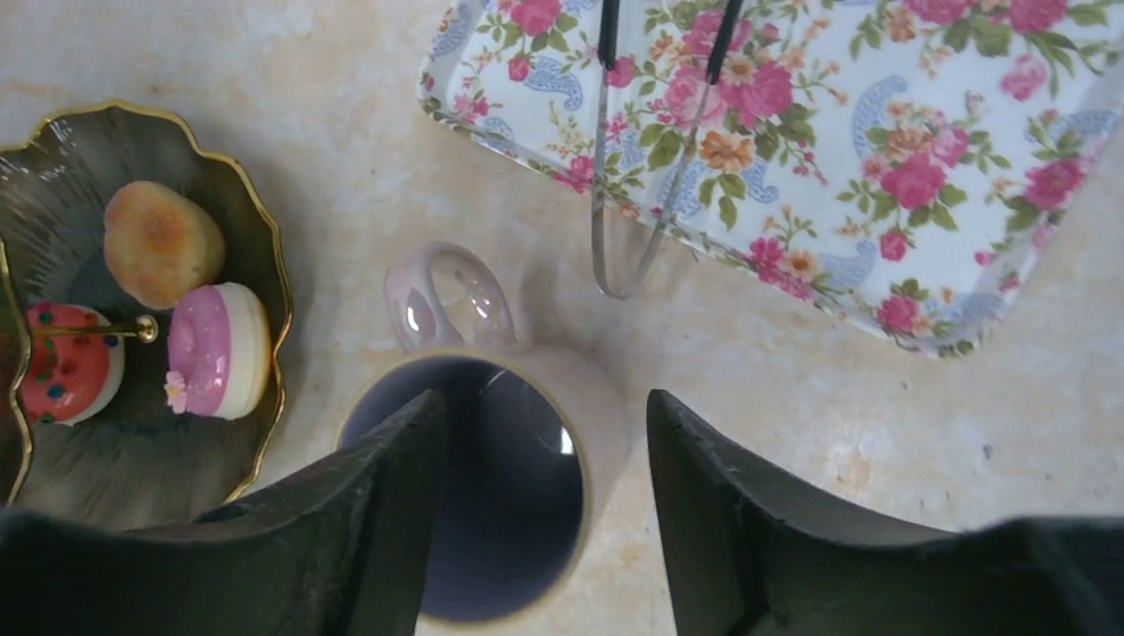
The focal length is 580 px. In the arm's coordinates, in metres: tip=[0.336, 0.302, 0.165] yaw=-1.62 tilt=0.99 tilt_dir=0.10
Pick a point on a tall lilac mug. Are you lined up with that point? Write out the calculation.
Tall lilac mug: pixel (548, 496)
Where the gripper would land if lowered straight down: (611, 391)
Gap right in the picture ≈ -0.032 m
Gap up in the picture ≈ -0.052 m
Picture right, in the arm's axes = (cos(yaw), sin(yaw)) = (cos(-1.62), sin(-1.62)) = (-0.049, -0.999)
Picture up, in the arm's axes = (-sin(yaw), cos(yaw)) = (0.999, -0.049)
Move = gap right × picture right + gap up × picture up = -0.032 × (-0.049, -0.999) + (-0.052) × (0.999, -0.049) = (-0.050, 0.035) m
Goal = tip + move = (0.336, 0.302) + (-0.050, 0.035) = (0.286, 0.337) m
Distance to move = √((-0.050)² + 0.035²) = 0.061 m
Lined up (within 0.02 m)? 0.061 ≥ 0.02, so no
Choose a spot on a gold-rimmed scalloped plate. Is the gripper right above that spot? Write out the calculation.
Gold-rimmed scalloped plate: pixel (134, 469)
Where the gripper would land if lowered straight down: (611, 391)
Gap right in the picture ≈ -0.279 m
Gap up in the picture ≈ -0.049 m
Picture right, in the arm's axes = (cos(yaw), sin(yaw)) = (cos(-1.62), sin(-1.62)) = (-0.049, -0.999)
Picture up, in the arm's axes = (-sin(yaw), cos(yaw)) = (0.999, -0.049)
Move = gap right × picture right + gap up × picture up = -0.279 × (-0.049, -0.999) + (-0.049) × (0.999, -0.049) = (-0.035, 0.281) m
Goal = tip + move = (0.336, 0.302) + (-0.035, 0.281) = (0.301, 0.583) m
Distance to move = √((-0.035)² + 0.281²) = 0.283 m
Lined up (within 0.02 m)? 0.283 ≥ 0.02, so no
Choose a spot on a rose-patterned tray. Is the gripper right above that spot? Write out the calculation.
Rose-patterned tray: pixel (911, 119)
Where the gripper would land if lowered straight down: (611, 391)
Gap right in the picture ≈ 0.139 m
Gap up in the picture ≈ 0.125 m
Picture right, in the arm's axes = (cos(yaw), sin(yaw)) = (cos(-1.62), sin(-1.62)) = (-0.049, -0.999)
Picture up, in the arm's axes = (-sin(yaw), cos(yaw)) = (0.999, -0.049)
Move = gap right × picture right + gap up × picture up = 0.139 × (-0.049, -0.999) + 0.125 × (0.999, -0.049) = (0.118, -0.145) m
Goal = tip + move = (0.336, 0.302) + (0.118, -0.145) = (0.454, 0.157) m
Distance to move = √(0.118² + (-0.145)²) = 0.187 m
Lined up (within 0.02 m)? 0.187 ≥ 0.02, so no
